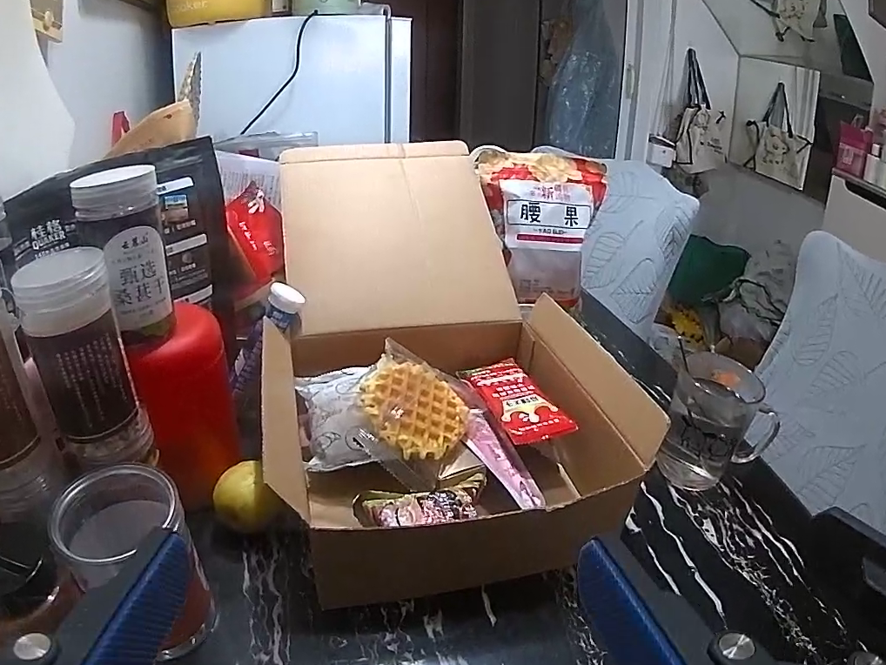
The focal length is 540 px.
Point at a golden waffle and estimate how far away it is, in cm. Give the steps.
Pixel: (407, 404)
Edges: (373, 369), (451, 448)
Apparent size = √((451 − 373)² + (448 − 369)²) = 111 px
Actual size ≈ 8.7 cm
Distance = focal length × actual size ÷ apparent size = 540 × 8.7 ÷ 111 = 42.3 cm
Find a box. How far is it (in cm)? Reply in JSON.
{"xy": [392, 246], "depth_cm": 54.0}
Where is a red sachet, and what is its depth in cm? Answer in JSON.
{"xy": [513, 399], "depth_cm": 45.6}
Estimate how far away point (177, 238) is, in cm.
43.5
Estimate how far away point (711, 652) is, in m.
0.07
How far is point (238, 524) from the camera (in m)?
0.39
